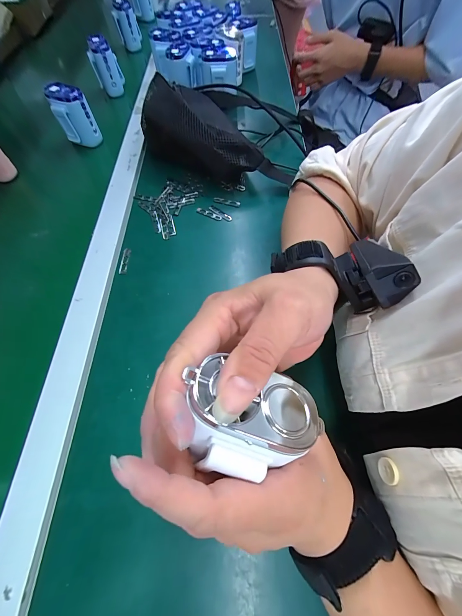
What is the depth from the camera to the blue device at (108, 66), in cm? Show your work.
Edge pixels: (92, 35), (120, 96)
Real span across the line of sight ~ 14.6 cm
Span in the image = sqrt((120 - 92)**2 + (96 - 35)**2) = 67 px
Focal length ~ 260 px
Distance from the camera = focal length * real span / span in the image = 260 * 14.6 / 67 = 56.7 cm
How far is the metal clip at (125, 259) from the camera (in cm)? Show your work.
Edge pixels: (127, 248), (121, 274)
Real span across the line of sight ~ 3.8 cm
Span in the image = sqrt((127 - 121)**2 + (274 - 248)**2) = 27 px
Distance from the camera = focal length * real span / span in the image = 260 * 3.8 / 27 = 36.6 cm
